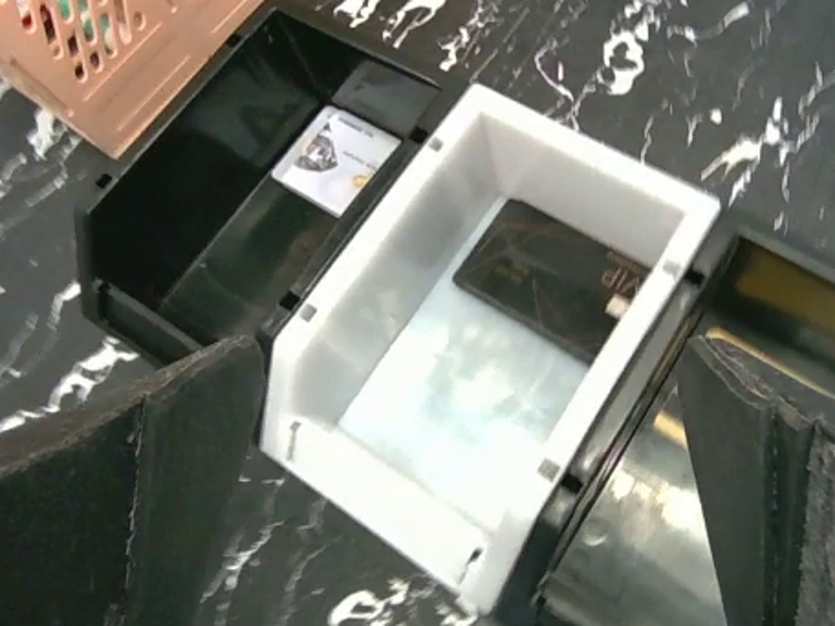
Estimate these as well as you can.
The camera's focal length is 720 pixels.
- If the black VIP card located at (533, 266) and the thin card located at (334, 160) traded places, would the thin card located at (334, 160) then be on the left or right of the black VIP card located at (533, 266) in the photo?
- Right
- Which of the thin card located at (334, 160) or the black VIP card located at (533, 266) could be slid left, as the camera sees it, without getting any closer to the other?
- The thin card
